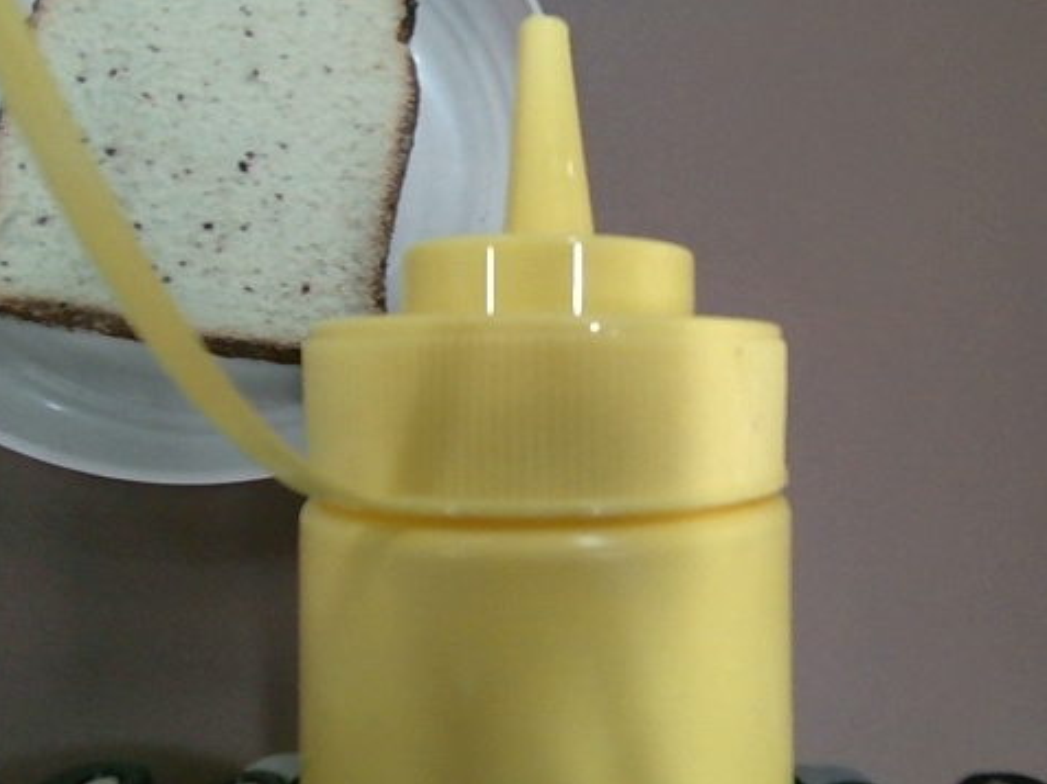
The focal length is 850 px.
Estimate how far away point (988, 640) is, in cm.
30.4
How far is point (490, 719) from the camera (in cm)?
8.1
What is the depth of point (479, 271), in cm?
9.4
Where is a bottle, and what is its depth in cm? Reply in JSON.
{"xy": [545, 646], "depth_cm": 8.1}
